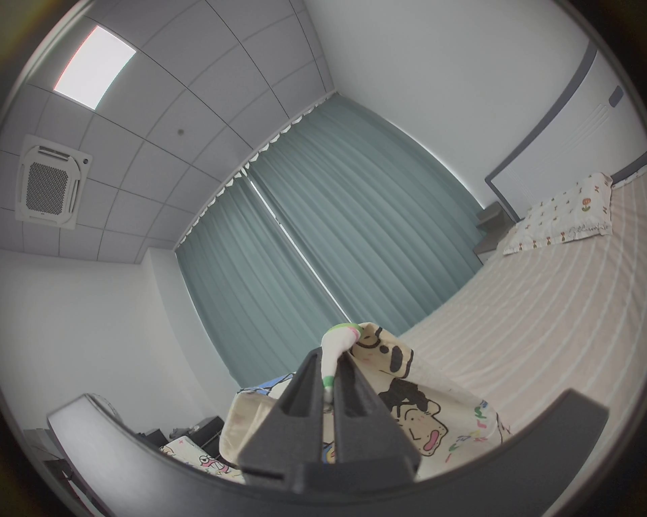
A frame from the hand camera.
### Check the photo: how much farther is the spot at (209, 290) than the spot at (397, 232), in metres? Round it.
0.5 m

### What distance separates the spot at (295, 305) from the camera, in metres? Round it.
1.6 m

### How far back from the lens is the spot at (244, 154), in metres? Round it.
1.9 m

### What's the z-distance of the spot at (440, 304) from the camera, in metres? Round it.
1.3 m

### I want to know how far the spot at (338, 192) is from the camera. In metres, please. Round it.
1.6 m

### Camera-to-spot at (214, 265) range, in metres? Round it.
2.0 m

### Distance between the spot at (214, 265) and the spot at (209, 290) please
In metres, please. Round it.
0.3 m

